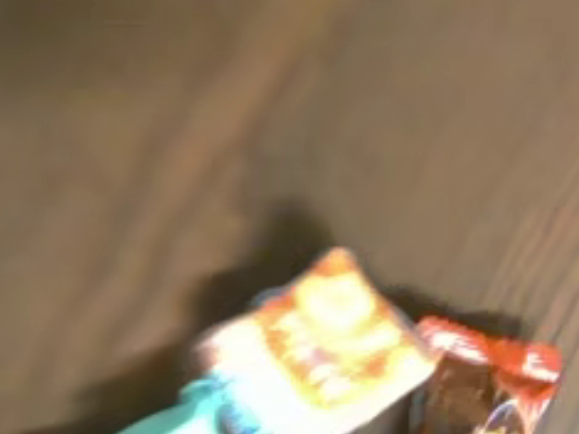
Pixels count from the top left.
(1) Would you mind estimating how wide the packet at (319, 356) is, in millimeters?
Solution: 71 millimeters
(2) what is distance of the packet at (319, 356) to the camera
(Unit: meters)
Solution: 0.278 meters
